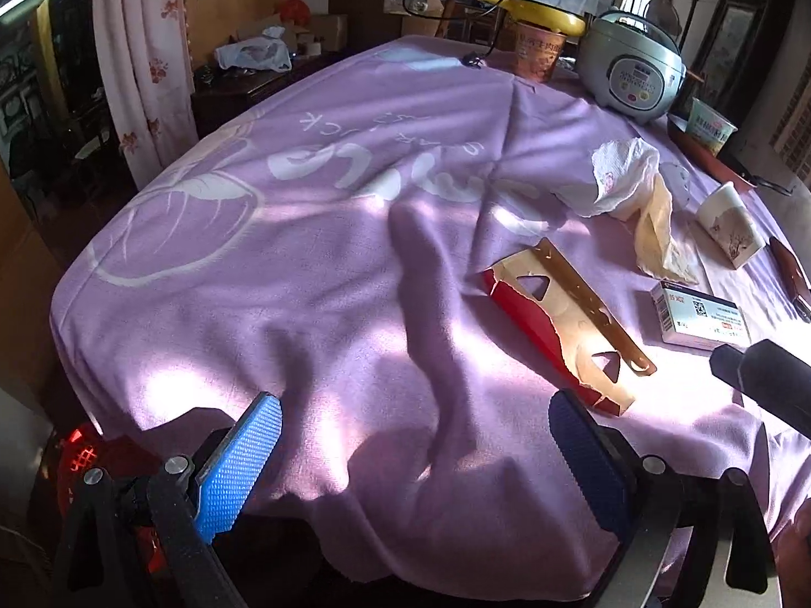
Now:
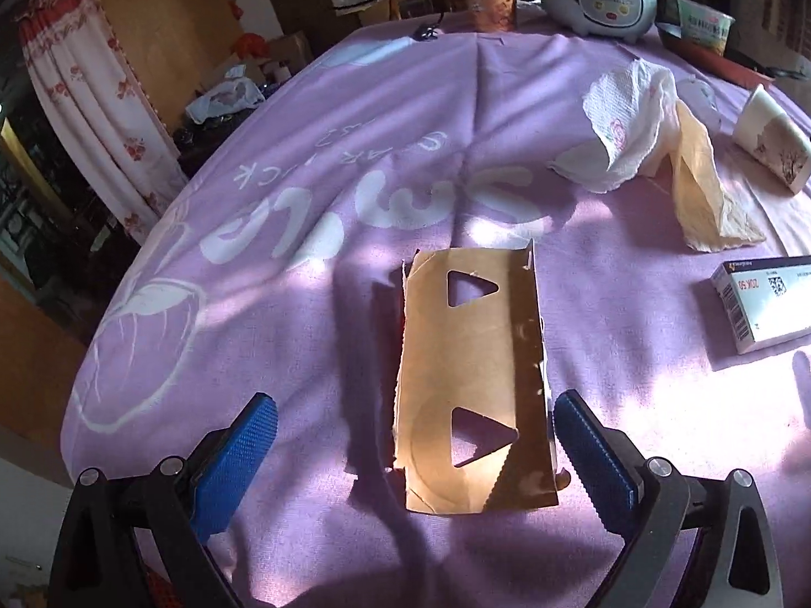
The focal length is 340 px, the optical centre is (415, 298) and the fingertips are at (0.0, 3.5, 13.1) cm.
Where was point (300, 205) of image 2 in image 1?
[361, 159]
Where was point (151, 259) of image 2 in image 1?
[207, 157]
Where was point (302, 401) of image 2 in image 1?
[356, 286]
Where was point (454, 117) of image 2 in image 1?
[489, 136]
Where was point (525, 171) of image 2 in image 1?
[534, 189]
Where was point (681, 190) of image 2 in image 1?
[642, 234]
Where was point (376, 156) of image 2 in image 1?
[427, 144]
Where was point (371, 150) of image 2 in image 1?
[423, 139]
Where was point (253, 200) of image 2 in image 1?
[315, 143]
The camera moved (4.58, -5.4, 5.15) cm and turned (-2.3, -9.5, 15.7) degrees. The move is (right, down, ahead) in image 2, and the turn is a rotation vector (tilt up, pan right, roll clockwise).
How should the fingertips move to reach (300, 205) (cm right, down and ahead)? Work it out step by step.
Same point in image 1: (361, 159)
Lens distortion: small
With the camera's turn undone = (361, 159) rotated by (2.3, 9.5, -15.7) degrees = (380, 158)
Shift in x = 380 - 300 = 80 px
Pixels from centre = 380 - 415 = -35 px
Depth = (focal length * move right - pixels from centre * move ahead) / shift = (340 * 4.58 - (-35) * 5.15) / 80 = (1557.2 - (-180.25)) / 80 = 1737.45 / 80 = 21.7 cm
Right of the camera ~ -7.9 cm
Down from the camera ~ -6.4 cm
From the fingertips = (right, down, depth) - fingertips = (-7.9, -6.4, 21.7) - (0.0, 3.5, 13.1) = (-7.9, -9.9, 8.6) cm
Between the fingers? no
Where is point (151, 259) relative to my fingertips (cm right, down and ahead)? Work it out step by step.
Same point in image 1: (207, 157)
Lens distortion: too large to triangulate
Estimated depth ~ 21.9 cm
Right of the camera ~ -22.0 cm
Down from the camera ~ -3.3 cm
From the fingertips = (right, down, depth) - fingertips = (-22.0, -3.3, 21.9) - (0.0, 3.5, 13.1) = (-22.0, -6.8, 8.8) cm
Between the fingers? no
